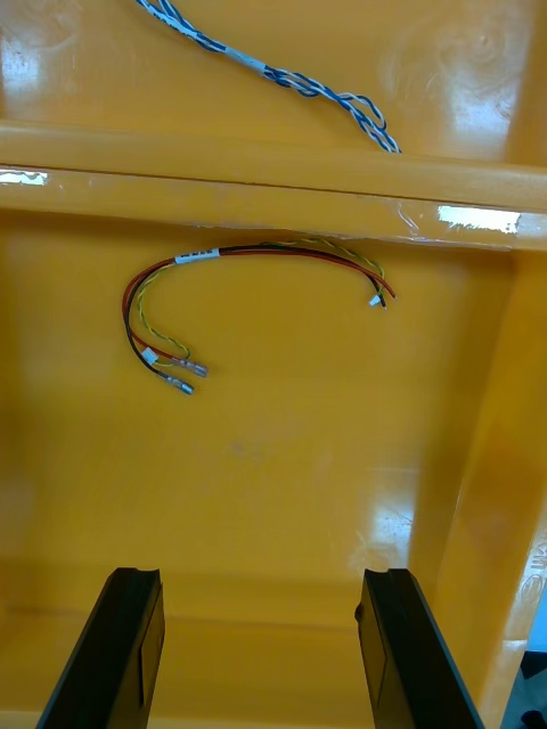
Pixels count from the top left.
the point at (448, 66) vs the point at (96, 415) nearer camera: the point at (448, 66)
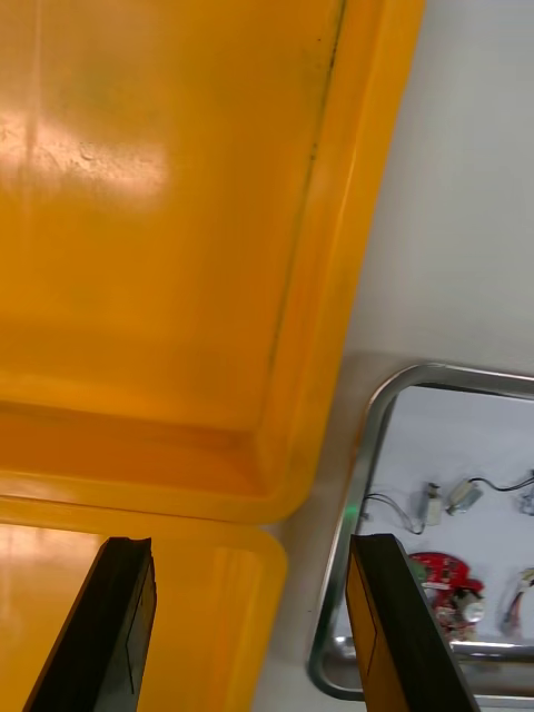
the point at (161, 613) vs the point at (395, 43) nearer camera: the point at (395, 43)
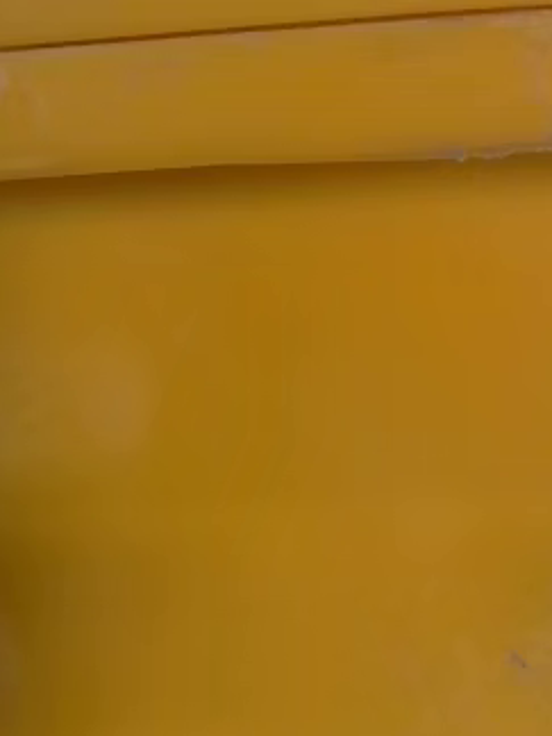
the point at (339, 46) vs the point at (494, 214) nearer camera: the point at (339, 46)
